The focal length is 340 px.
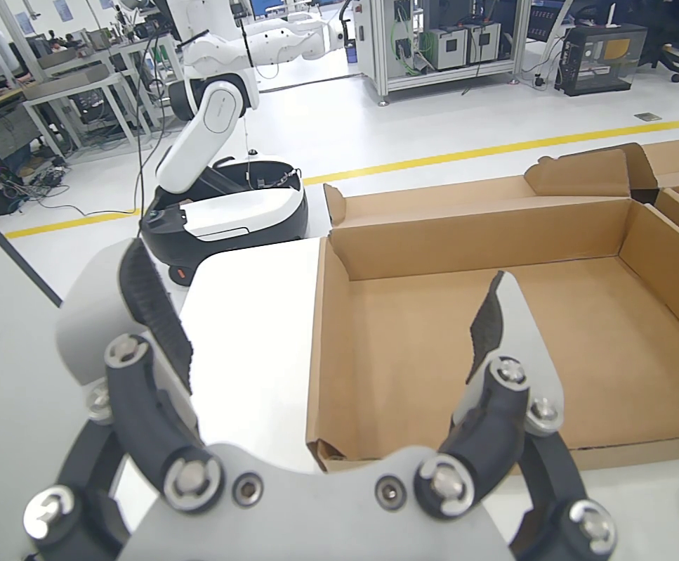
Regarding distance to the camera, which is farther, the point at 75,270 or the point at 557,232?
the point at 75,270

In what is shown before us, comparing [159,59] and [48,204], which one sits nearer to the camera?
[48,204]

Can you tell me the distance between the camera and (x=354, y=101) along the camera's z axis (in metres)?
2.988

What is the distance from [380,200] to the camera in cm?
58.8

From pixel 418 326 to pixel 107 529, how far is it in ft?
0.977

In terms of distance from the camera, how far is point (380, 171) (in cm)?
206.6

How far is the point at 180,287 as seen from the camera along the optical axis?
1.516m

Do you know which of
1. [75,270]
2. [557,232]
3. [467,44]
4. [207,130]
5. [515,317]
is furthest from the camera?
[467,44]

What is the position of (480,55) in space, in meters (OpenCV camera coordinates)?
(1.228, -1.936, 2.779)

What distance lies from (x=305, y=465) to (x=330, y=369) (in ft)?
0.278

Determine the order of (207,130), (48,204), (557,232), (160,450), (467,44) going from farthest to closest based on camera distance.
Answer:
(467,44) → (48,204) → (207,130) → (557,232) → (160,450)

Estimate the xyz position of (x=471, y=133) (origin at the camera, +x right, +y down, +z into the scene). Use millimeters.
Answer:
(906, -1005, 2265)

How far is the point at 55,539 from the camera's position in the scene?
0.059 m

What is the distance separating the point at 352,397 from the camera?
0.284 meters

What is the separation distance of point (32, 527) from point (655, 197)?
1.661ft

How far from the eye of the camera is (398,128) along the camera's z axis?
2.470 m

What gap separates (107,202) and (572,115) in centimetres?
336.9

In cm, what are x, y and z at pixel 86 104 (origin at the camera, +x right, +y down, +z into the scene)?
(-276.2, -190.8, 324.8)

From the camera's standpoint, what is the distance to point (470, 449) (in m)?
0.070

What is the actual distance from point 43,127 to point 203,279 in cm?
386.9

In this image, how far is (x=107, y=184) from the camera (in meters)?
2.488

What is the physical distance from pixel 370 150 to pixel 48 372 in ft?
7.217

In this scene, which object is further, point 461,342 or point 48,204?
point 48,204
